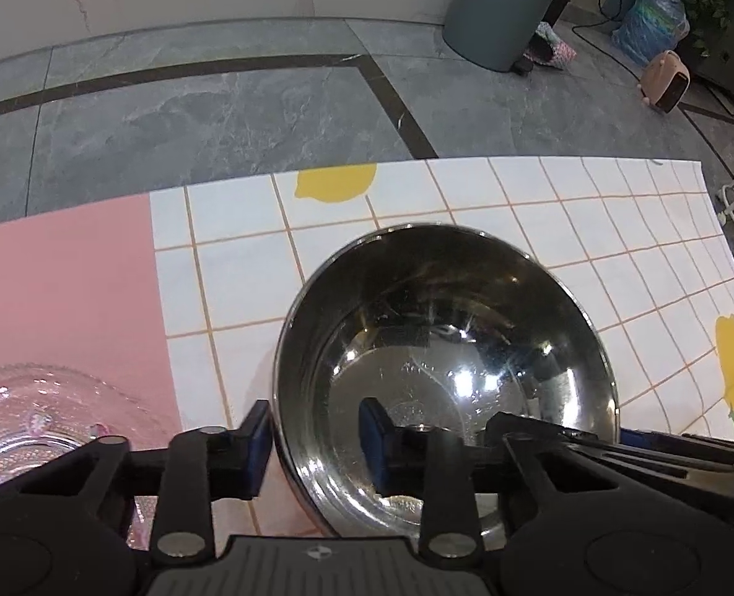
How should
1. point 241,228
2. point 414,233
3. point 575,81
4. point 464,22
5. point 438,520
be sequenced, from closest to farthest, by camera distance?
point 438,520 < point 414,233 < point 241,228 < point 464,22 < point 575,81

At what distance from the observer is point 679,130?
152.4 centimetres

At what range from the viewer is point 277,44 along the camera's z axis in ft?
3.356

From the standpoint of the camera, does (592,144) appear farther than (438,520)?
Yes

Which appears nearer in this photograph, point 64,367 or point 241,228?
point 64,367

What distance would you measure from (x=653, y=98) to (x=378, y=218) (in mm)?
1858

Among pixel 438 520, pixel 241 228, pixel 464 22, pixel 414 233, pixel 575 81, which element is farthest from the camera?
pixel 575 81

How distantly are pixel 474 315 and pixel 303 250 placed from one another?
0.100 m

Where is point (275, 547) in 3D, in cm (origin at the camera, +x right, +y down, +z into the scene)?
(-1.2, 3.6, 5.9)

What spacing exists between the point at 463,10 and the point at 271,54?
58.9 centimetres

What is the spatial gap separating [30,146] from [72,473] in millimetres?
936

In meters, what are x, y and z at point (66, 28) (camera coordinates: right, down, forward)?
(-0.733, -0.691, 0.831)

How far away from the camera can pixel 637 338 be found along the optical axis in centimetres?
28.4

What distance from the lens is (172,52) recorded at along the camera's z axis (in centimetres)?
92.2

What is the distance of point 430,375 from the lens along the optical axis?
0.616 feet

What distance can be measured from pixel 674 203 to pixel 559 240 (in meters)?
0.201

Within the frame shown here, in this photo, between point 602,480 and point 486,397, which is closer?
point 602,480

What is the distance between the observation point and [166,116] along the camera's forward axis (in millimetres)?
819

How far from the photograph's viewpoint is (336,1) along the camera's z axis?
1.101 meters

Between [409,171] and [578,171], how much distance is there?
0.162 meters

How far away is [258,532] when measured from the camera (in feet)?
0.568

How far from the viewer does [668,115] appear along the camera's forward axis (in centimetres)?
156.3

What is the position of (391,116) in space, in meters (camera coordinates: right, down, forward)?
(0.061, -0.403, 0.977)
